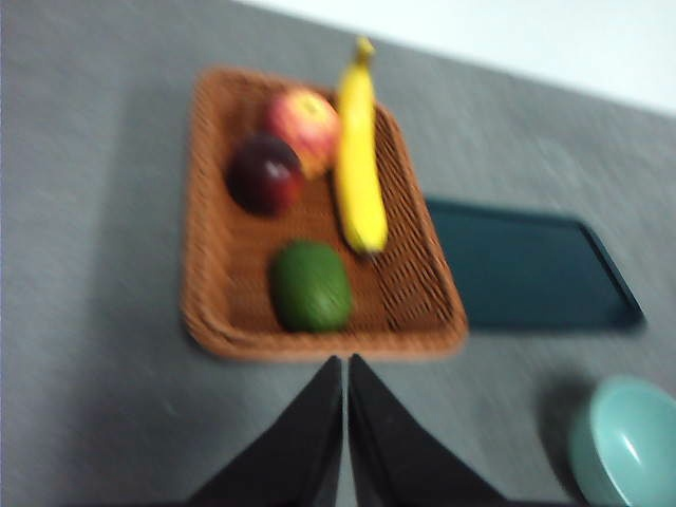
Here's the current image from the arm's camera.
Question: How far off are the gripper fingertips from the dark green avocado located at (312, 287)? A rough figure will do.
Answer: About 20 centimeters

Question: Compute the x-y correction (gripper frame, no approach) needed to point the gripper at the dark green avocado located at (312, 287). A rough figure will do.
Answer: 2 centimeters left and 6 centimeters down

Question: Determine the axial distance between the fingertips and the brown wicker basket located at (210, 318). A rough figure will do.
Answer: About 14 centimeters

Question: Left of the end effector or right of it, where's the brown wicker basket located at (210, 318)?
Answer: Left

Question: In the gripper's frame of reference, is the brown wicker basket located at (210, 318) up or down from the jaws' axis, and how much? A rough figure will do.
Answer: 6 centimeters down

